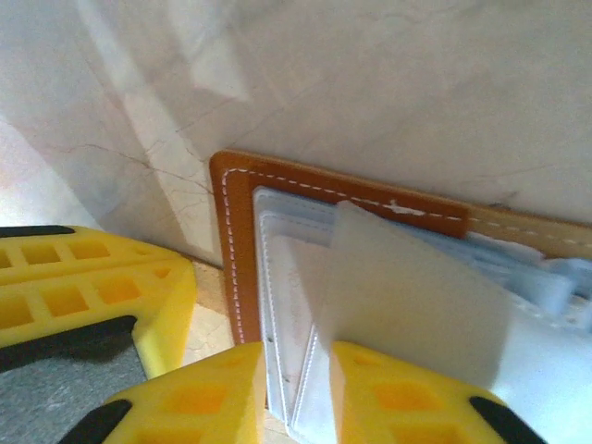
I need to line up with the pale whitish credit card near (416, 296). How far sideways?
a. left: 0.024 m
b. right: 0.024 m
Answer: b
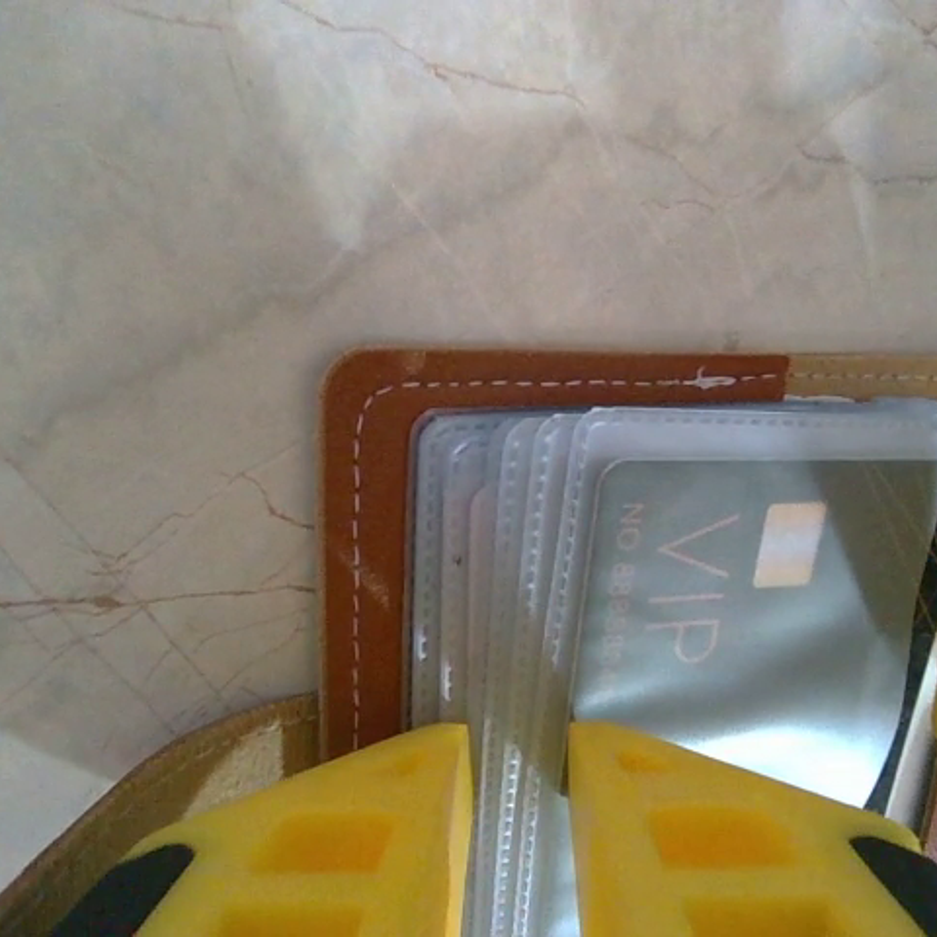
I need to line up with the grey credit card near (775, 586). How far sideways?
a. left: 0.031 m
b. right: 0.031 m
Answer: b
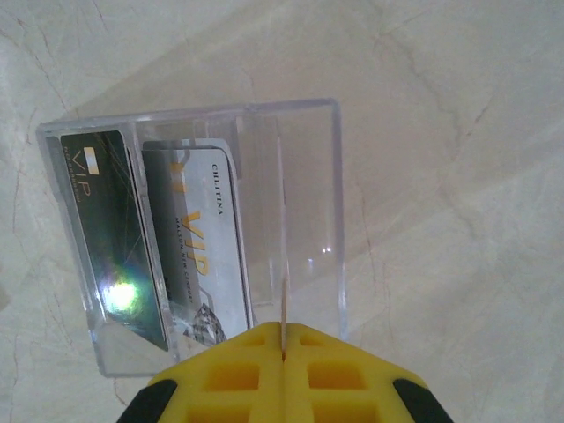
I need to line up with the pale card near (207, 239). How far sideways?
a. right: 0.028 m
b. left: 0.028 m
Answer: b
